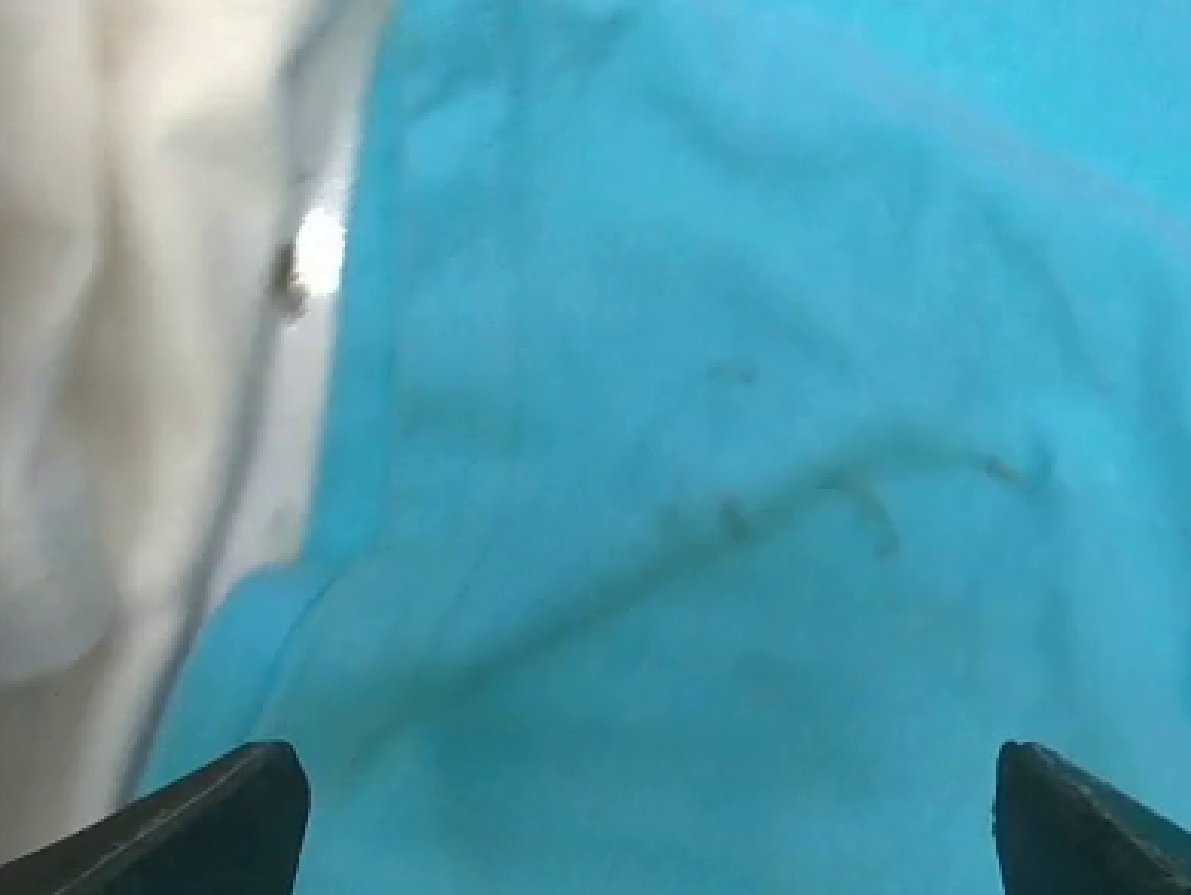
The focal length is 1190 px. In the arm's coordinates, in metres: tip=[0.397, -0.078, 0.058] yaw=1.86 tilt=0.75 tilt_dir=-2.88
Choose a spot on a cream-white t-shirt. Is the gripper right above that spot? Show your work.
Cream-white t-shirt: pixel (19, 441)
Where the gripper would land: (650, 693)
Error right in the image ≈ -0.084 m
Error up in the image ≈ 0.041 m
Image right, in the arm's axes = (cos(yaw), sin(yaw)) = (cos(1.86), sin(1.86)) = (-0.285, 0.958)
Image up, in the arm's axes = (-sin(yaw), cos(yaw)) = (-0.958, -0.285)
Move = error right × image right + error up × image up = -0.084 × (-0.285, 0.958) + 0.041 × (-0.958, -0.285) = (-0.015, -0.092) m
Target = tip + move = (0.397, -0.078) + (-0.015, -0.092) = (0.382, -0.170) m
Length of the move = √((-0.015)² + (-0.092)²) = 0.093 m
Lined up (within 0.02 m)? 0.093 ≥ 0.02, so no
